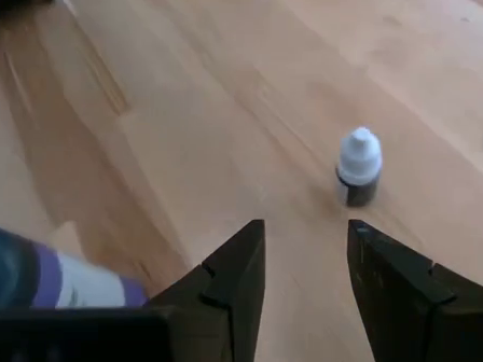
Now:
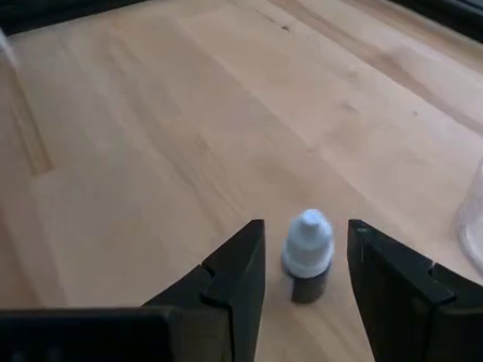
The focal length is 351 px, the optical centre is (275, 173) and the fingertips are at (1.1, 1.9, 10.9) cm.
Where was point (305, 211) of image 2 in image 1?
[357, 129]
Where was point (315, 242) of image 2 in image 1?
[365, 156]
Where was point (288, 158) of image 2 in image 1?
[338, 81]
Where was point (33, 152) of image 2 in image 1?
[111, 93]
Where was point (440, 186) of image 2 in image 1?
out of view
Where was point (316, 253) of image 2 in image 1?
[366, 165]
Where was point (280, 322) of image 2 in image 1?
[337, 221]
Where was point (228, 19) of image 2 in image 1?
out of view
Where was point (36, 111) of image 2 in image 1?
[104, 55]
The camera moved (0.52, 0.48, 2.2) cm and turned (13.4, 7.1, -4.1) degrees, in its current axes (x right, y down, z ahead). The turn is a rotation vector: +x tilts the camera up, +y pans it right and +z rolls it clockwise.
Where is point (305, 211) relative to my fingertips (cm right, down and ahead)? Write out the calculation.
Match in image 1: (357, 129)
Lens distortion: small
Without the rotation = (357, 129) rotated by (-13.4, -7.1, 4.1) degrees = (312, 216)
Parallax in x = 312 − 305 = 7 px, too small to triangulate
Estimated depth ≈ 11.1 cm
Right of the camera = (x − centre x) × depth / focal length = (305 − 275) × 11.1 / 351 = 0.9 cm
Down from the camera = (y − centre y) × depth / focal length = (211 − 173) × 11.1 / 351 = 1.2 cm
Offset = (right, down, depth) − fingertips = (0.9, 1.2, 11.1) − (1.1, 1.9, 10.9) = (-0.2, -0.7, 0.2) cm
Is that point where the fingertips would close? yes
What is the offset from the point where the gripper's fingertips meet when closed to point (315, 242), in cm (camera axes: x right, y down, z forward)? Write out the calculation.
Match in image 1: (365, 156)
Lens distortion: small
Without the rotation = (365, 156) rotated by (-13.4, -7.1, 4.1) degrees = (319, 243)
Parallax in x = 319 − 315 = 4 px, too small to triangulate
Estimated depth ≈ 10.9 cm
Right of the camera = (x − centre x) × depth / focal length = (315 − 275) × 10.9 / 351 = 1.2 cm
Down from the camera = (y − centre y) × depth / focal length = (242 − 173) × 10.9 / 351 = 2.1 cm
Offset = (right, down, depth) − fingertips = (1.2, 2.1, 10.9) − (1.1, 1.9, 10.9) = (0.1, 0.2, 0.0) cm
Is that point where the fingertips would close? yes
